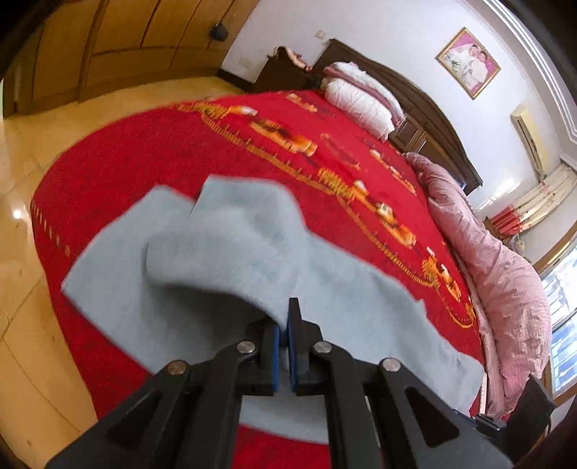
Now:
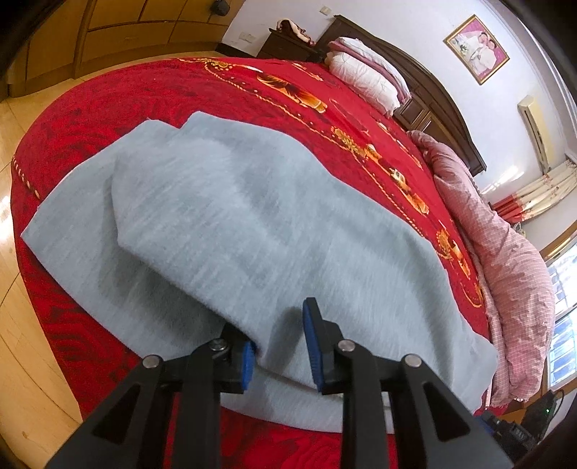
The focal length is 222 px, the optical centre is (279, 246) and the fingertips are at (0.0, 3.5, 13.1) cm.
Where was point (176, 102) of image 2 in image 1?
[178, 163]
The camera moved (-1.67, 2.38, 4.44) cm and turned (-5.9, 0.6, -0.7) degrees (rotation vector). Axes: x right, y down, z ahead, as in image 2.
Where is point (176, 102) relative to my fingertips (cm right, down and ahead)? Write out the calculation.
In image 1: (178, 163)
Lens distortion: too large to triangulate
Depth: about 16.8 cm
Right of the camera: about -10.1 cm
Down from the camera: about -14.3 cm
From the fingertips = (right, down, depth) - fingertips = (-10.1, -14.3, 16.8) - (0.0, 3.5, 13.1) = (-10.1, -17.8, 3.7) cm
Is that point where the fingertips would close? no
